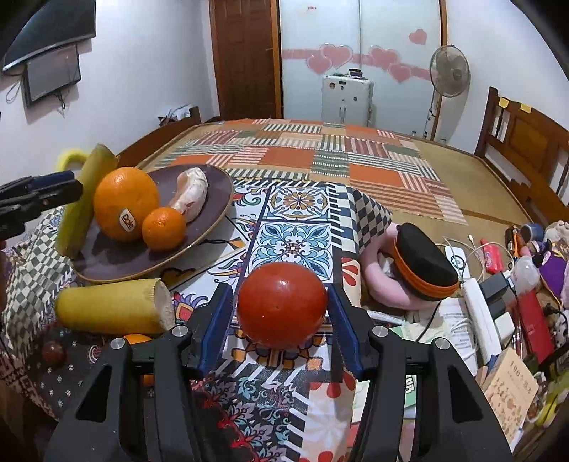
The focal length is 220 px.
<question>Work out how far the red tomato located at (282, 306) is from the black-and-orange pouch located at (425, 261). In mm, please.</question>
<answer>254 mm</answer>
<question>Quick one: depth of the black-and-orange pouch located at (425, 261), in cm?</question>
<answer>25.2 cm</answer>
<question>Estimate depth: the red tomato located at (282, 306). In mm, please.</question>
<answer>96 mm</answer>
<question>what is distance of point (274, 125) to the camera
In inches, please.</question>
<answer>41.7 in</answer>
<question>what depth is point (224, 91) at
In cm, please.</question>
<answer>227.0 cm</answer>
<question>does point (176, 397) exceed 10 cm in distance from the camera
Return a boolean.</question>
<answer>false</answer>
